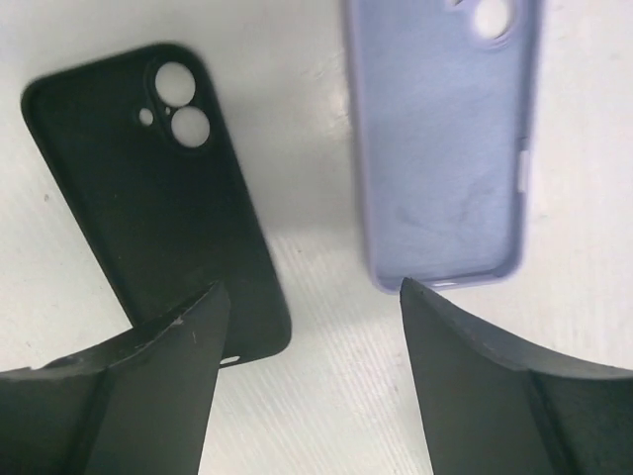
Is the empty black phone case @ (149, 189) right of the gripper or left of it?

Pretty sure it's left.

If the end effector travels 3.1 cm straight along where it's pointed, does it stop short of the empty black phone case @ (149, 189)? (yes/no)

yes

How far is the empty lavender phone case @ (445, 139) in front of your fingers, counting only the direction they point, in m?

0.06 m along the approach axis.

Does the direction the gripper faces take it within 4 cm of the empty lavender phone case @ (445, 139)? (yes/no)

no

